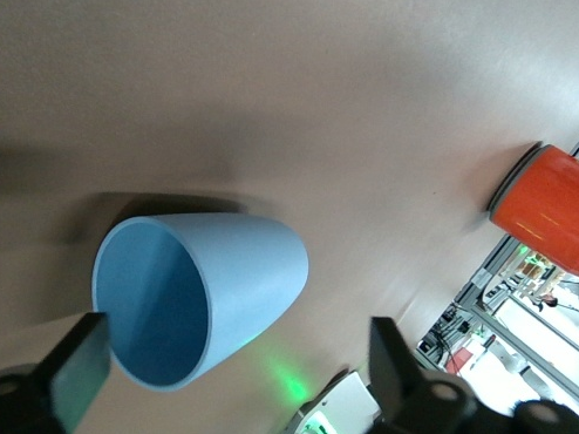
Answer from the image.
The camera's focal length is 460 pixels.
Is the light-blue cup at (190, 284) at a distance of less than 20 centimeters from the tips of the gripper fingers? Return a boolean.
true
